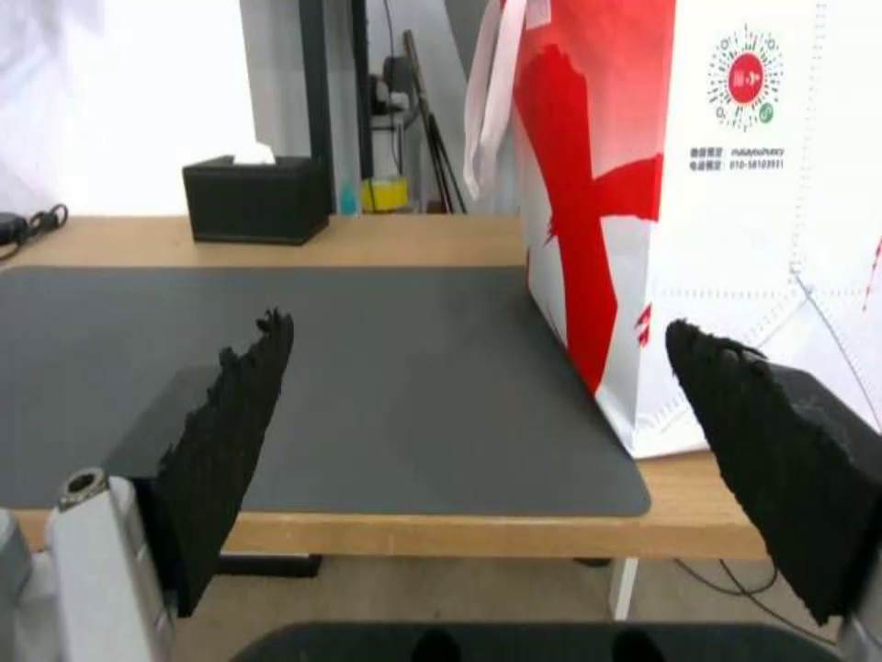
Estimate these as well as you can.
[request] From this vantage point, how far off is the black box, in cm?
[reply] 72.0
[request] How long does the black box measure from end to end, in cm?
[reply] 23.5
